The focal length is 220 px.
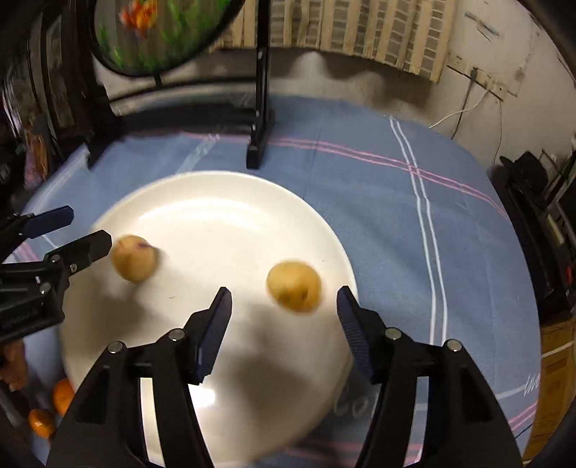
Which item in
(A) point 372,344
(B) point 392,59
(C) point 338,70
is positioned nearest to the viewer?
(A) point 372,344

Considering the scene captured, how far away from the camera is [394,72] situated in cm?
60.4

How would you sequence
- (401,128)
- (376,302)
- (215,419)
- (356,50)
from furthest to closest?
(356,50), (401,128), (376,302), (215,419)

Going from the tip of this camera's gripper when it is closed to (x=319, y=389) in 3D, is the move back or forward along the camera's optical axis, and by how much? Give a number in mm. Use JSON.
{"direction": "back", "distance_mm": 18}

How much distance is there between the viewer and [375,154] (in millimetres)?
279

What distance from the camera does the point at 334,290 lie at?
0.152 metres

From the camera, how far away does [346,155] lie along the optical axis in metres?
0.276

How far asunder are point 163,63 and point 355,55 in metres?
0.667

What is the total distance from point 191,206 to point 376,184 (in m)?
0.207

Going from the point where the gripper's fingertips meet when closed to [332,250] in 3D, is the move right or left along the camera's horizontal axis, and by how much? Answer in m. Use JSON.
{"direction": "right", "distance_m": 0.035}

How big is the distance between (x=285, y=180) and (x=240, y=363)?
195 millimetres

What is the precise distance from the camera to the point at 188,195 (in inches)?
8.17

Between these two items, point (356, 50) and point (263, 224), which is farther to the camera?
point (356, 50)

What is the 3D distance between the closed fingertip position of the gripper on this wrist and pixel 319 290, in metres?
0.035

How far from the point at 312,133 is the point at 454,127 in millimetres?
811

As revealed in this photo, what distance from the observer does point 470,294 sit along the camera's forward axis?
0.521 ft

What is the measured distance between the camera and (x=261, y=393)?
122mm

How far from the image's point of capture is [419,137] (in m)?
0.321

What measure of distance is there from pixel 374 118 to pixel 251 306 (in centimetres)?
38.4

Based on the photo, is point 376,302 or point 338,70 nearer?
point 376,302

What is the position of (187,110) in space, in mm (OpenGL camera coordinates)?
(-152, 194, -281)

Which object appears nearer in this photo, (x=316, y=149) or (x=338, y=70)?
(x=316, y=149)

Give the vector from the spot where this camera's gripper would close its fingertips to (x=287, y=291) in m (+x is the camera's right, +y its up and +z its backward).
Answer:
(0.000, -0.002, -0.018)

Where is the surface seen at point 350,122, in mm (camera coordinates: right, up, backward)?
(113, 196, -337)

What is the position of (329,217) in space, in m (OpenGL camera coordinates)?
(0.044, 0.017, -0.216)

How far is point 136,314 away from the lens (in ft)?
0.486

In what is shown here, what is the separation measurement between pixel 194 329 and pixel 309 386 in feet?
0.289
